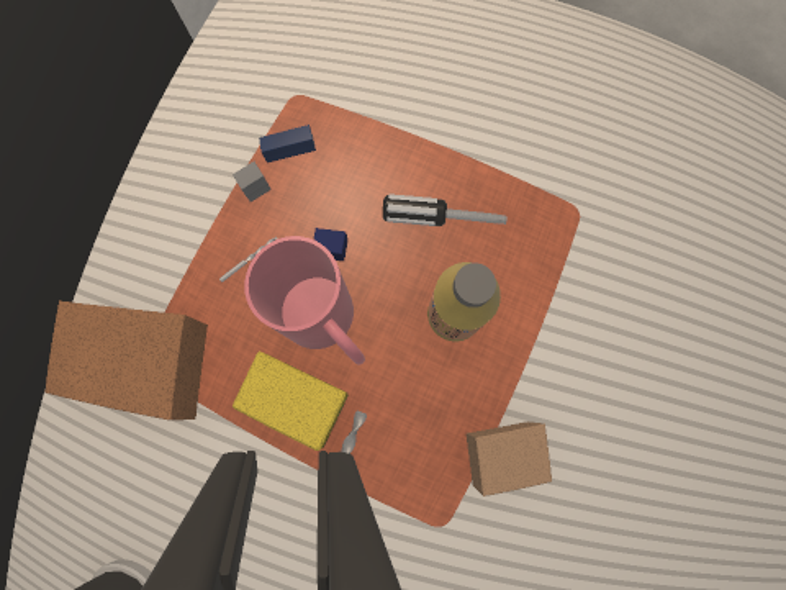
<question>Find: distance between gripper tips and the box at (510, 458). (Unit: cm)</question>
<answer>30.4 cm</answer>
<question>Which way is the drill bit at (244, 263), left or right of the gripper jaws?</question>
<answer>Left</answer>
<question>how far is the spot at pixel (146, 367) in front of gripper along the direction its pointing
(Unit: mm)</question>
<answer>283 mm</answer>
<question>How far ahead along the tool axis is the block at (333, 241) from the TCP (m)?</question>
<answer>0.348 m</answer>
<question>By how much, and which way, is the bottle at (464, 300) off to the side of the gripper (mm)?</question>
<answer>Right 106 mm</answer>
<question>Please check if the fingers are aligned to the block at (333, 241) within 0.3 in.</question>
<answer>No</answer>
